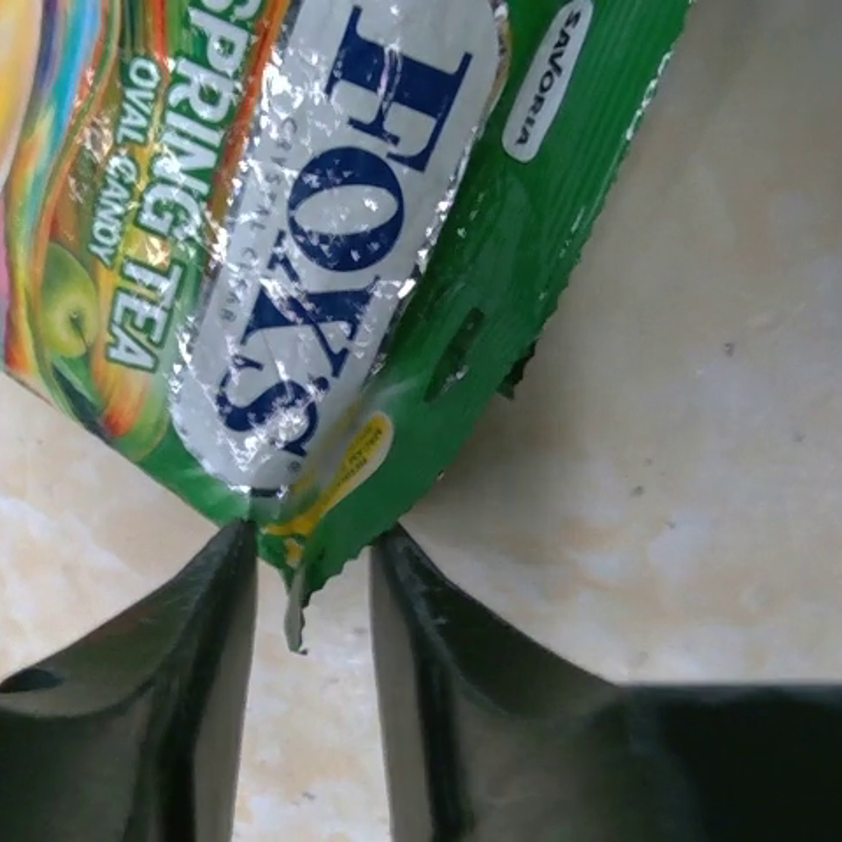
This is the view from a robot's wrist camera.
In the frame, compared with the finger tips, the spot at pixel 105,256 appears higher.
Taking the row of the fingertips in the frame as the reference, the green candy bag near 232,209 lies above it.
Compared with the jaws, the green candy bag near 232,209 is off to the left.
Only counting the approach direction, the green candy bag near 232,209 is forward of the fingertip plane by 0.6 inches.
